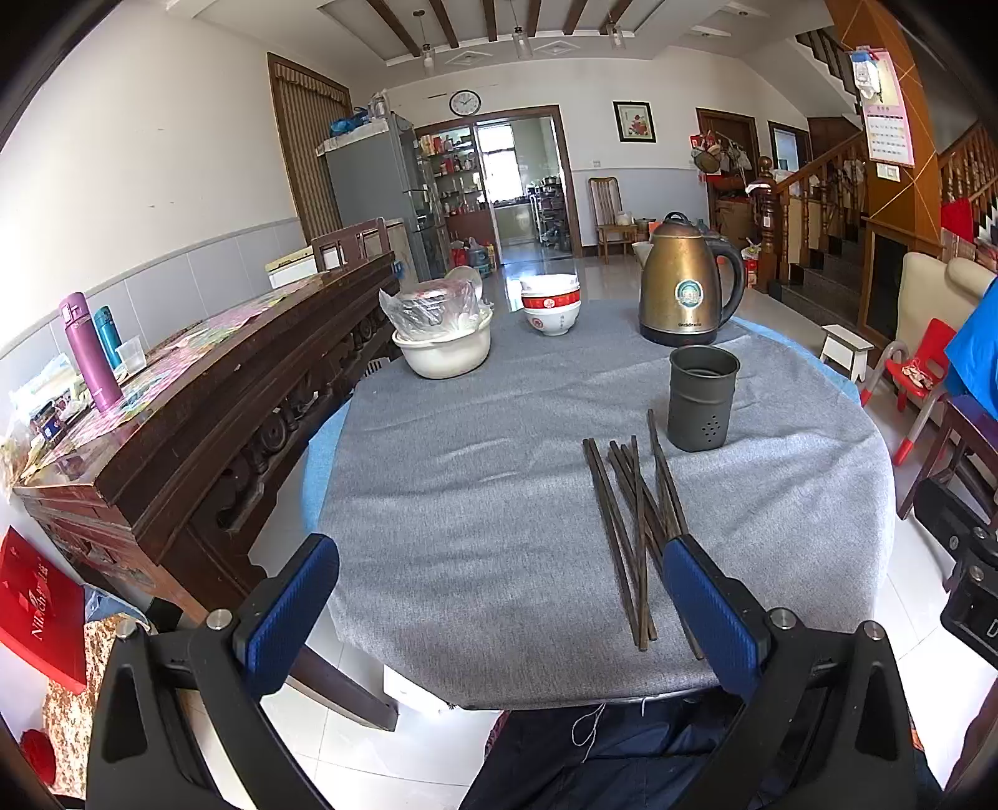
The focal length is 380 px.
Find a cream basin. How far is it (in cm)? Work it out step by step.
Location: (443, 346)
Endpoints: (406, 361), (491, 332)
Size in the image = sqrt((491 - 406)**2 + (361 - 332)**2) = 90 px
Physical size ~ 15.2 cm
Distance = focal length * physical size / size in the image = 380 * 15.2 / 90 = 64.2 cm
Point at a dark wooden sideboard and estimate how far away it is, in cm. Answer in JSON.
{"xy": [206, 400], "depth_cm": 35.2}
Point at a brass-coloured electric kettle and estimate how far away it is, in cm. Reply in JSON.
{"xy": [687, 286], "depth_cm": 54.7}
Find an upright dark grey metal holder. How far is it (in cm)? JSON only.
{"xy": [701, 400], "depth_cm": 35.0}
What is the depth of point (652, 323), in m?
0.622
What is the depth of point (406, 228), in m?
2.569
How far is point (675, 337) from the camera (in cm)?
59.7
